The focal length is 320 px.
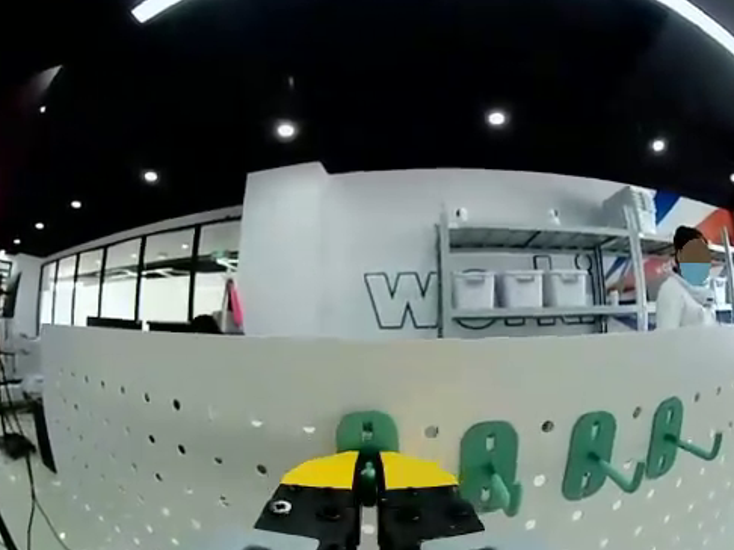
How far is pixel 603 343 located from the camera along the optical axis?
4.29 inches

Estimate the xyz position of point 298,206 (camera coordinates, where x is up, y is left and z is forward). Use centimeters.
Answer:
(59.2, 58.2, 264.4)

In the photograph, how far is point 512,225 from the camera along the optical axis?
78.40 inches

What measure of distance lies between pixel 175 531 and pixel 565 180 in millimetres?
3298

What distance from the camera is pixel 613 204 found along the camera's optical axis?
2124 millimetres

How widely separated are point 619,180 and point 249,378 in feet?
12.278

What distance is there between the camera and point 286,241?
2.590 metres

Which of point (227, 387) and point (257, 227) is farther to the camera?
point (257, 227)

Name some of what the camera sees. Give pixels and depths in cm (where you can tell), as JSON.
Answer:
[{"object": "person", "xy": [680, 301]}, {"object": "pegboard", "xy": [181, 431], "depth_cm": 13.5}]

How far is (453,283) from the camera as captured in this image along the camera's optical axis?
1.982 m

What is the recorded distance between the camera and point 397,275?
255.3 centimetres

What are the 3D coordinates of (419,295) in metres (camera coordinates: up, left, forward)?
(-0.159, -0.412, 2.508)

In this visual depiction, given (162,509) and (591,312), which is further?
(591,312)

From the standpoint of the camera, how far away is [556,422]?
0.351 feet

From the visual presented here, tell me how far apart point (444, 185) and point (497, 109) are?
0.833 metres

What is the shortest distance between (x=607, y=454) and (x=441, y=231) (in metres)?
1.925

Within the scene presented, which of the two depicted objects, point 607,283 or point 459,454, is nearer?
point 459,454

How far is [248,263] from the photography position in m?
2.581
